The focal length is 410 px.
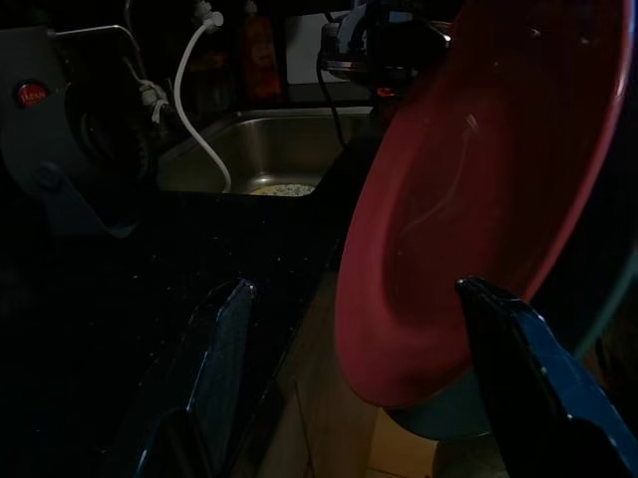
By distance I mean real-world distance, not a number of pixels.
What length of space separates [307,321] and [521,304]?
27.3cm

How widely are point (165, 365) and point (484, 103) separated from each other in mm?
219

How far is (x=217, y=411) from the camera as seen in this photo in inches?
2.99

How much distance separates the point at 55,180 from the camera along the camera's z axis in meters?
0.449

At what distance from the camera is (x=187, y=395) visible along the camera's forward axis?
66 mm

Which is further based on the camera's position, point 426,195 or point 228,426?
point 426,195

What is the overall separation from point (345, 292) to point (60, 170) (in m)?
0.376

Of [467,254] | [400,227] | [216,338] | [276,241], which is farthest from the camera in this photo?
[276,241]

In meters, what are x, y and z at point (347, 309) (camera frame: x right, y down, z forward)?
(0.014, 0.044, 0.241)

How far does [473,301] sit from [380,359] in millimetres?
112

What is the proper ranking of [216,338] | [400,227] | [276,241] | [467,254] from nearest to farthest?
[216,338]
[467,254]
[400,227]
[276,241]

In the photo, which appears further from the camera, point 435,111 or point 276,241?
point 276,241

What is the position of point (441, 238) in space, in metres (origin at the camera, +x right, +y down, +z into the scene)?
(0.066, 0.002, 0.226)

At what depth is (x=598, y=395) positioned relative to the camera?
0.064 metres

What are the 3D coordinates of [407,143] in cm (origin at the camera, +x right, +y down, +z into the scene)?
(6.1, -6.6, 29.3)

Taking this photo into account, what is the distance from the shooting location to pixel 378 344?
21.2 cm

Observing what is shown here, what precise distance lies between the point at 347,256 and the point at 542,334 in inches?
7.94

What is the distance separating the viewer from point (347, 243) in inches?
11.17

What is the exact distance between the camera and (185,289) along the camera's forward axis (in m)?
0.373

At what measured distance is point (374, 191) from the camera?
0.301 meters

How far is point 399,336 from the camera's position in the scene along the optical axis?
0.209 meters

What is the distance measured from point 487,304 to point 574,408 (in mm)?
30

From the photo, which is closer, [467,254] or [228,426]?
[228,426]
